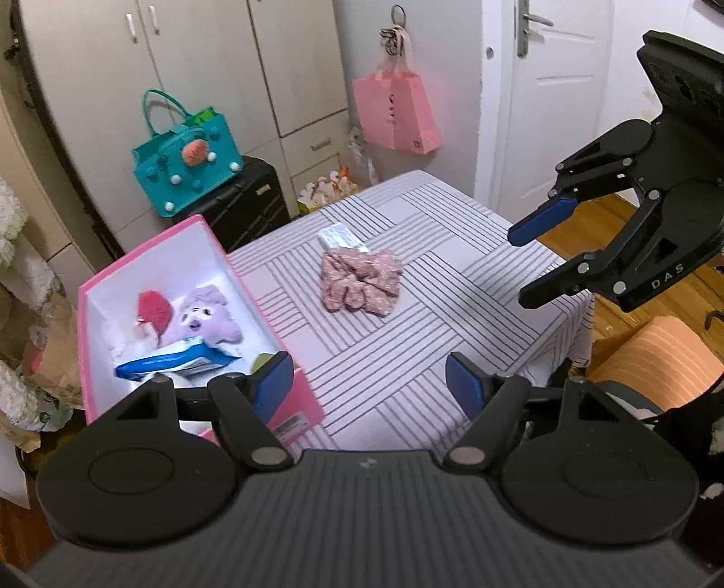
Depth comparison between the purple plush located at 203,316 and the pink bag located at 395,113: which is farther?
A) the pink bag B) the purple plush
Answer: A) the pink bag
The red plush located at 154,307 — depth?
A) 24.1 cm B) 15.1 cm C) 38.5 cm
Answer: C) 38.5 cm
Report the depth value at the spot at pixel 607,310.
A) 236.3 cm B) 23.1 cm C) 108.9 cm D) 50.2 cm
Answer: C) 108.9 cm
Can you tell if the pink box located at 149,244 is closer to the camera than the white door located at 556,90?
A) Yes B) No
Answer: A) Yes
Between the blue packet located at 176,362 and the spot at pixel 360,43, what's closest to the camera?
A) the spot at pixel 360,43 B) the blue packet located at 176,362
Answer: B) the blue packet located at 176,362
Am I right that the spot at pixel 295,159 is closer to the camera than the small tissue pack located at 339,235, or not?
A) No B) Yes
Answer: A) No
